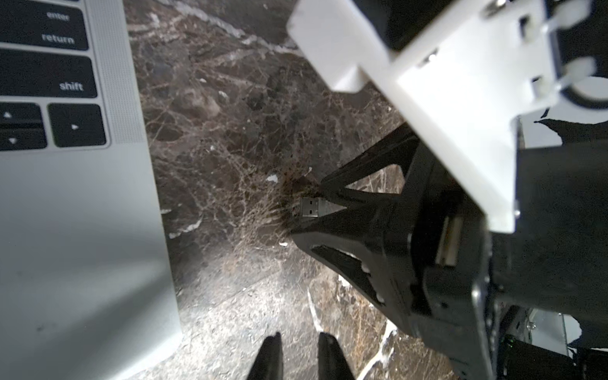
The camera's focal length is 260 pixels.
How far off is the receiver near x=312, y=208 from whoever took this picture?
18.6 cm.
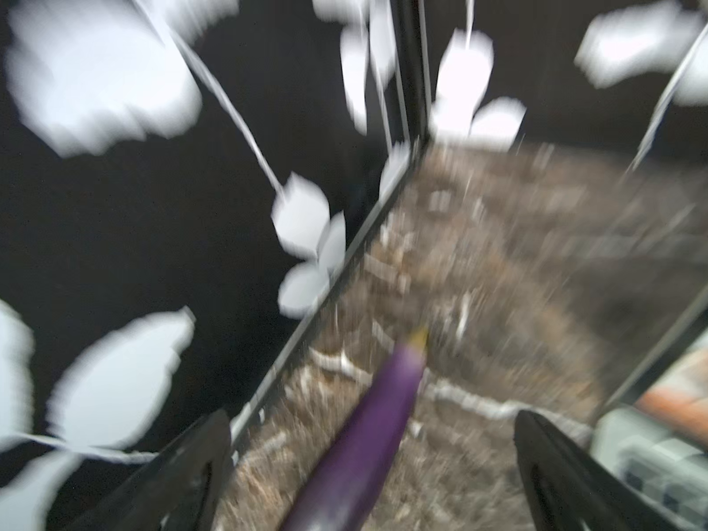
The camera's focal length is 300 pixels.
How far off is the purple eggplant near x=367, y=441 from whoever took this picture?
22.7 cm.
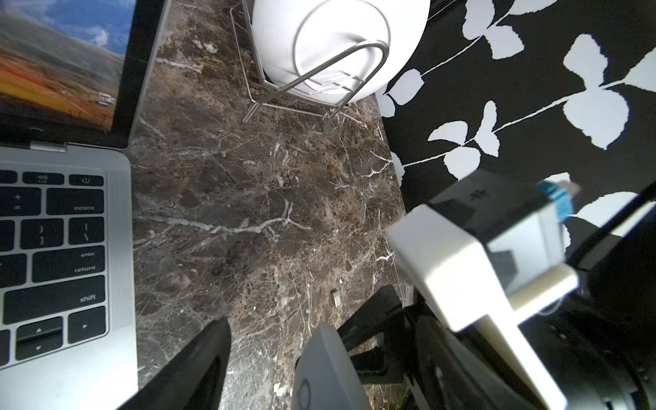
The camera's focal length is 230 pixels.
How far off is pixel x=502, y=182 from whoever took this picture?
10.6 cm.
